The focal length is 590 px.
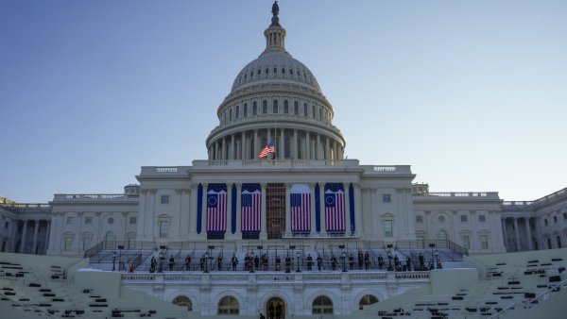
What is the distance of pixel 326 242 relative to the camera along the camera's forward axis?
2879 inches

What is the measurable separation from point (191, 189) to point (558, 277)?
46326 millimetres

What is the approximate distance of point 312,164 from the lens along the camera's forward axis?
7812cm

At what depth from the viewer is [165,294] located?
50125 millimetres

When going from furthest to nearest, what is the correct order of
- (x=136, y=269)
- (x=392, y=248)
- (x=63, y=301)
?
(x=392, y=248) → (x=136, y=269) → (x=63, y=301)

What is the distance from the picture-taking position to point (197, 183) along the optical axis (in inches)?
3004

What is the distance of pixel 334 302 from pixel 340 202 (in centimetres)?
2683

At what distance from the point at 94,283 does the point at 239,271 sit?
493 inches

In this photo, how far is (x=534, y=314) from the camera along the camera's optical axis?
3744 cm

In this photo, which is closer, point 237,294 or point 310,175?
point 237,294

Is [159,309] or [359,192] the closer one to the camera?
[159,309]

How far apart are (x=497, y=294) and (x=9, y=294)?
3753cm

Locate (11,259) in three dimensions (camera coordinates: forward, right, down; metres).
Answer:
(53.41, -24.50, 8.99)

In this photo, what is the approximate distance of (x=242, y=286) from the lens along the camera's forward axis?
50.0m

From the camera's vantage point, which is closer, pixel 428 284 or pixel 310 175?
pixel 428 284

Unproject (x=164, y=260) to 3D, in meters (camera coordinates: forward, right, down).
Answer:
(61.50, -12.32, 10.45)

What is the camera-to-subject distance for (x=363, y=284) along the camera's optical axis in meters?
50.3

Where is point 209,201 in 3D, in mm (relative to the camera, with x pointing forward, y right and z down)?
(75750, -9489, 5379)

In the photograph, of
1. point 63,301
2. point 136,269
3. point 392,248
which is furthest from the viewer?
point 392,248

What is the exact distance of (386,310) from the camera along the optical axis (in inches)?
1869

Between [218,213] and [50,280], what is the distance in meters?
26.8

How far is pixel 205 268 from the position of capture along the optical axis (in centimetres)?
5366

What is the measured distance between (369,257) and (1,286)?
118 ft
